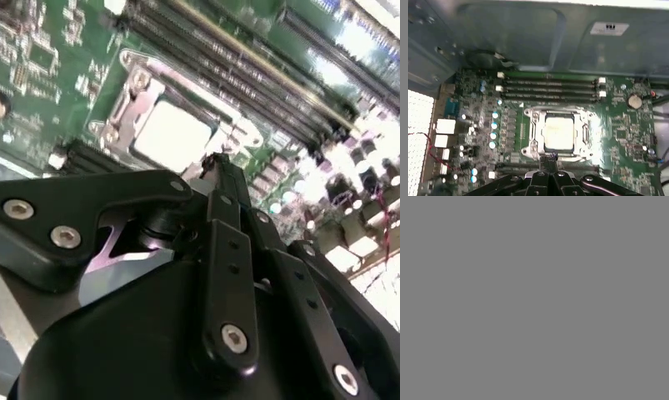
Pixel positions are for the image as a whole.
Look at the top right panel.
- Ignore everything else; how wide is the cpu located at 559,133? Use a full sentence.
- The width of the cpu located at 559,133 is 46 mm.
- From where this photo was taken, how far away is the square metal-framed socket located at 532,133? Use a full sentence.
- Measured from the camera, the square metal-framed socket located at 532,133 is 233 mm away.
- What is the direct line distance between the square metal-framed socket located at 532,133 and the green board located at 620,131? Use a full sentence.
- In the real scene, the square metal-framed socket located at 532,133 and the green board located at 620,131 are separated by 131 mm, point to point.
